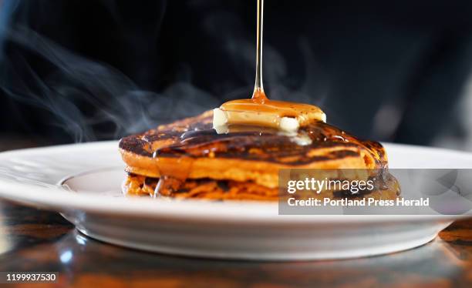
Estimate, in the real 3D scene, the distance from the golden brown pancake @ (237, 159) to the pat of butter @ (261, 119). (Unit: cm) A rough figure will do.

4 centimetres

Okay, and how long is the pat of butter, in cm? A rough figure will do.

5 centimetres

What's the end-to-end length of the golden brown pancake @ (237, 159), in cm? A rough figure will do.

11 centimetres

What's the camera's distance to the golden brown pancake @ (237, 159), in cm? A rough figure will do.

37 centimetres

